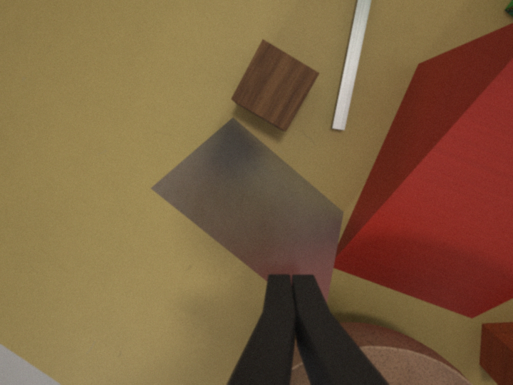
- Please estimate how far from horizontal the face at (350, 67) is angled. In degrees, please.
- 0 degrees
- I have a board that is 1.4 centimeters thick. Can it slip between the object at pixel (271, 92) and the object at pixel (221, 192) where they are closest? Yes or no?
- No
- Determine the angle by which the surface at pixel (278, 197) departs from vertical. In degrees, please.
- 27 degrees
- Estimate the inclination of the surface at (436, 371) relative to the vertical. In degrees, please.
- 28 degrees
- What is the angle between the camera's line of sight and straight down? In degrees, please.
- 11 degrees
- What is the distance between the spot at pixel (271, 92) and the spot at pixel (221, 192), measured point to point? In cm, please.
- 6.8 centimeters
